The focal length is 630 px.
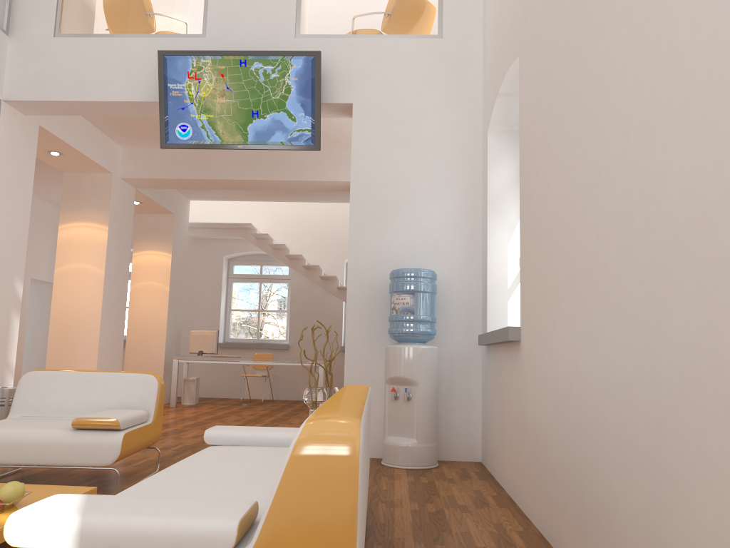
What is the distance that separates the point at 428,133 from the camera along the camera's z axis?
17.8ft

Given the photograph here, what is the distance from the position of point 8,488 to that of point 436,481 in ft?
8.37

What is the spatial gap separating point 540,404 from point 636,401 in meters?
1.25

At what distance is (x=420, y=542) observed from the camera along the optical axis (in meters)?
2.77

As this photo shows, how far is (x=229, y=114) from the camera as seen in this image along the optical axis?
5401 mm

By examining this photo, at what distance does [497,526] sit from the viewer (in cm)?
309

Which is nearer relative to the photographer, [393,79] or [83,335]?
[393,79]

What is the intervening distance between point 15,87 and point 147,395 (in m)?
3.38

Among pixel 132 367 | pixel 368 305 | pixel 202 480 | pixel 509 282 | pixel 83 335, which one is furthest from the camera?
pixel 132 367

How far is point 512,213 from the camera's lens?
5.00m

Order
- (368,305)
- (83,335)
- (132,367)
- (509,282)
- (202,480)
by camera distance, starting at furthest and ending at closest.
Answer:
(132,367) > (83,335) > (368,305) > (509,282) > (202,480)

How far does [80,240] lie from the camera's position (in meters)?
7.79

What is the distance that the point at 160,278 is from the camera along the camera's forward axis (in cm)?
997

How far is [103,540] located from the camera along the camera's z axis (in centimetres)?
141

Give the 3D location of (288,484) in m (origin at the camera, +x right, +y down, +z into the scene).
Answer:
(-0.17, 0.46, 1.40)

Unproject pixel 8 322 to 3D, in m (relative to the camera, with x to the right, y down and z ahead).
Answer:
(-3.29, 0.45, 5.83)

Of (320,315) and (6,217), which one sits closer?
(6,217)

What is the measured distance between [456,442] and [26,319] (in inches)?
336

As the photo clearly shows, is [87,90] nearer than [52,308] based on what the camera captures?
Yes

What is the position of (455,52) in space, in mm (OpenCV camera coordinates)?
(794, -1933, 5520)

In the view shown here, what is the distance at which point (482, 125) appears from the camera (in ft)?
17.7

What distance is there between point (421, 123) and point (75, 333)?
4.98 meters

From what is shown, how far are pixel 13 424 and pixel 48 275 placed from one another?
27.7 ft
